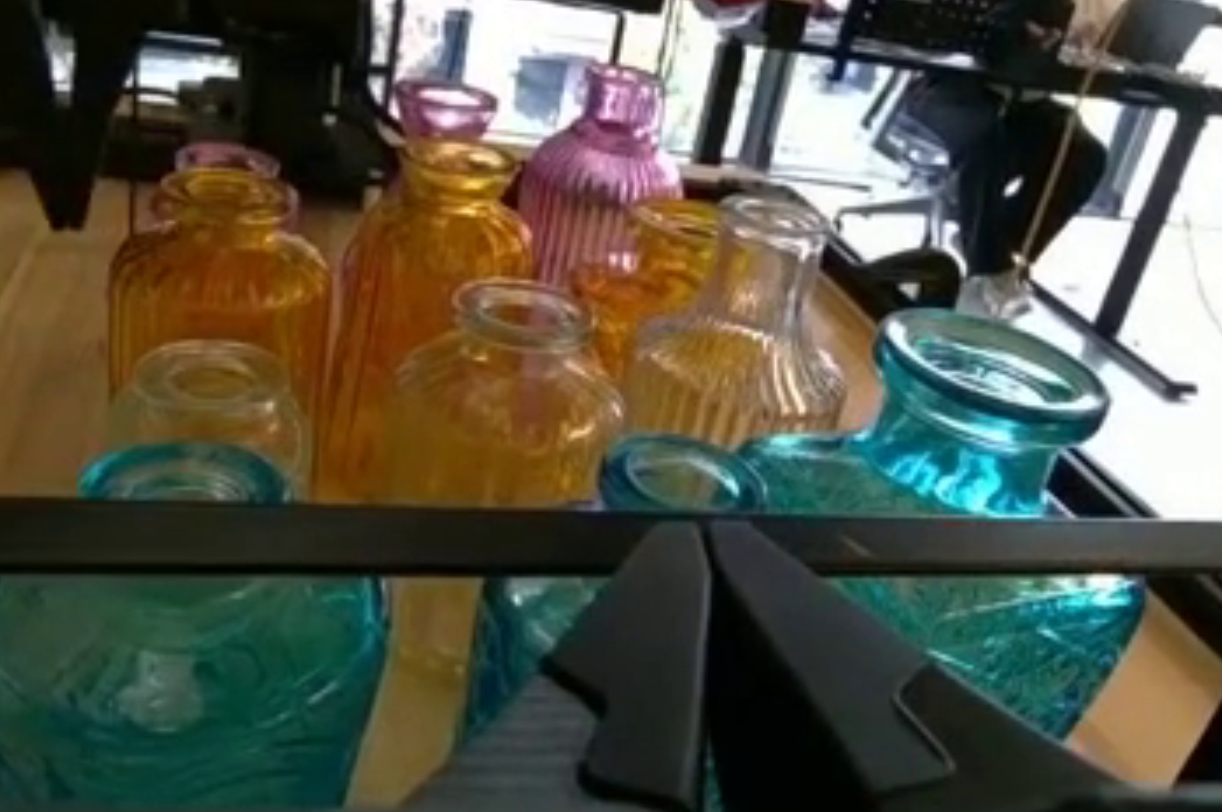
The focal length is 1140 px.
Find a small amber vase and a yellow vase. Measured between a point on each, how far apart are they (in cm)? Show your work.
Small amber vase: at (218, 274), depth ≈ 31.3 cm
Yellow vase: at (625, 285), depth ≈ 36.3 cm
Difference across the image ≈ 11.3 cm
Depth difference = 36.3 − 31.3 = 5.0 cm
Total distance = √(difference across the image² + depth difference²) = √(11.3² + 5.0²) = 12.4 cm
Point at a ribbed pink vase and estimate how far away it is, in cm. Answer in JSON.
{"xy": [593, 169], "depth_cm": 41.7}
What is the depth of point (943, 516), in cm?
15.6
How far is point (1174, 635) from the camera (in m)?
0.464
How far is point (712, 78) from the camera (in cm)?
285.1
